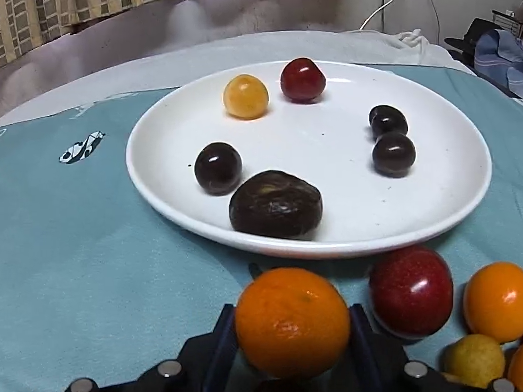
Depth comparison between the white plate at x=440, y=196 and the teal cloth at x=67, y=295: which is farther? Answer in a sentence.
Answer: From the camera's viewpoint, the farther of the white plate at x=440, y=196 and the teal cloth at x=67, y=295 is the white plate.
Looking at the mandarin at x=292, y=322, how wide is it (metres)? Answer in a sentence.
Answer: The width of the mandarin at x=292, y=322 is 0.040 metres.
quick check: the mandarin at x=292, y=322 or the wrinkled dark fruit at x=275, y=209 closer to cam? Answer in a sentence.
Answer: Measured from the camera, the closer of the mandarin at x=292, y=322 and the wrinkled dark fruit at x=275, y=209 is the mandarin.
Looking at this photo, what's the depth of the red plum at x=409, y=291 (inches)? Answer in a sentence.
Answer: The range from the camera to the red plum at x=409, y=291 is 4.3 inches.
